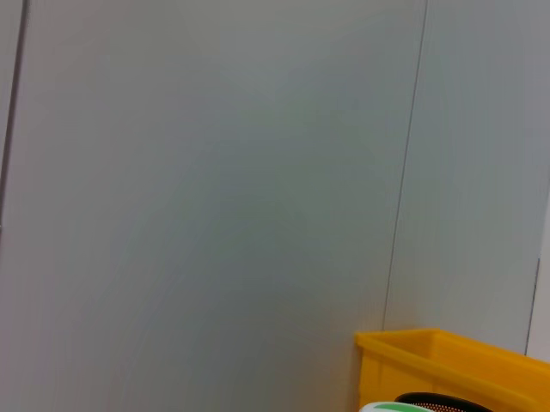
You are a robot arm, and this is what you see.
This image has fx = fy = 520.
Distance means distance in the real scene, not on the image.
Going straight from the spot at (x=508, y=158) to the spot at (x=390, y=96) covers 285 millimeters.
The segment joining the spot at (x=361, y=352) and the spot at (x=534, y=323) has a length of 443 millimeters.
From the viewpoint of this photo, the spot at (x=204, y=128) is 399 millimeters away.
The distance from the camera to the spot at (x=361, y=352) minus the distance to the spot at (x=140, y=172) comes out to 185 millimeters.
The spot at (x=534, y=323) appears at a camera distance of 847 millimeters.
